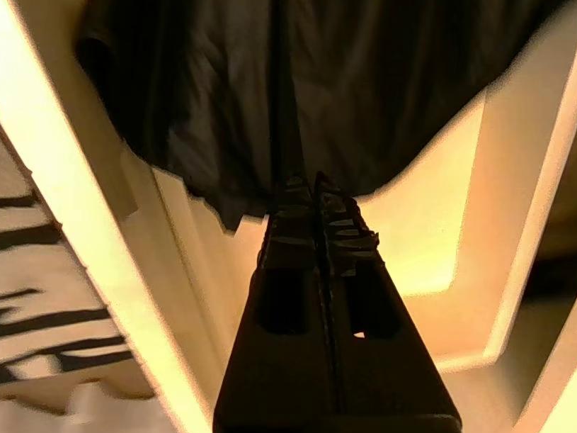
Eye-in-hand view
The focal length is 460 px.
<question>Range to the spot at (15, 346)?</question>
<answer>around 74.7 cm</answer>
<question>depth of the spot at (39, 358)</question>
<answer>around 77.8 cm</answer>
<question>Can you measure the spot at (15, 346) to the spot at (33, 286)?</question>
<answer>around 14.8 cm</answer>
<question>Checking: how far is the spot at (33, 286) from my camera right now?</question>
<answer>around 68.0 cm</answer>
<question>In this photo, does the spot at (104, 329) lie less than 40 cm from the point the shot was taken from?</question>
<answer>no</answer>
